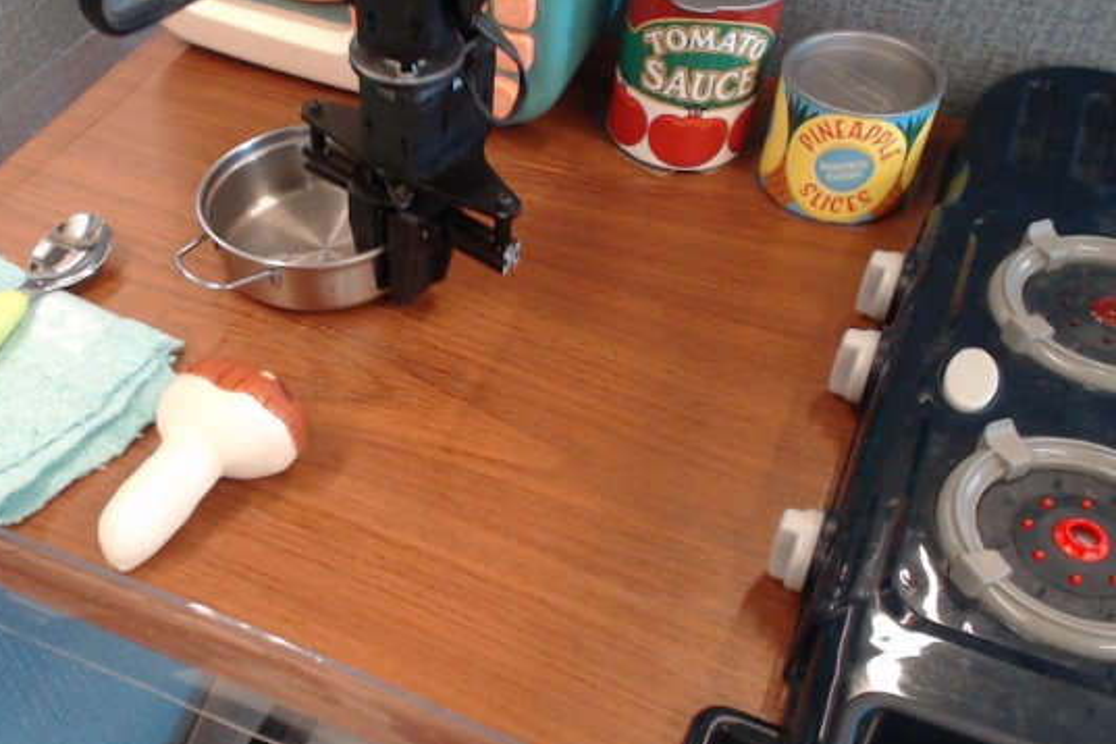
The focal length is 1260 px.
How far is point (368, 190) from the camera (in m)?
0.483
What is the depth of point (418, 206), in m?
0.473
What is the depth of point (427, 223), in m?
0.469
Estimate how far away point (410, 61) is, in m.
0.430
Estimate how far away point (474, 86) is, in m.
0.461
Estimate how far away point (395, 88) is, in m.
0.430
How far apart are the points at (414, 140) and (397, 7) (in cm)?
5.0
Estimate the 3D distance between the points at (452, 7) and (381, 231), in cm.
10.2
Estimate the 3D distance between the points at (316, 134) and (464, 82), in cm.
7.3
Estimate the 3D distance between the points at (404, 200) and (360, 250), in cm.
3.3
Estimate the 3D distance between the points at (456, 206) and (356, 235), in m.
0.045
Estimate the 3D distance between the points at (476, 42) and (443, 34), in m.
0.022
